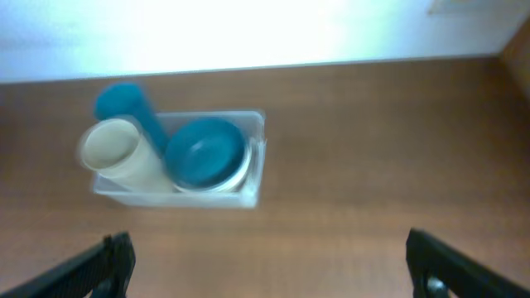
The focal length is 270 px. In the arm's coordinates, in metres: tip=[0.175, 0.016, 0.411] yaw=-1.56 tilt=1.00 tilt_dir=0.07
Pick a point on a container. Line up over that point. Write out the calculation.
Container: pixel (242, 198)
Where the gripper would land: below the image
Error right in the image ≈ -0.075 m
Error up in the image ≈ 0.174 m
Image right, in the arm's axes = (cos(yaw), sin(yaw)) = (cos(-1.56), sin(-1.56)) = (0.011, -1.000)
Image up, in the arm's axes = (-sin(yaw), cos(yaw)) = (1.000, 0.011)
Move = error right × image right + error up × image up = -0.075 × (0.011, -1.000) + 0.174 × (1.000, 0.011) = (0.173, 0.077) m
Target = tip + move = (0.175, 0.016) + (0.173, 0.077) = (0.348, 0.093) m
Length of the move = √(0.173² + 0.077²) = 0.189 m
Lined up to begin with (within 0.02 m)? 0.189 ≥ 0.02, so no
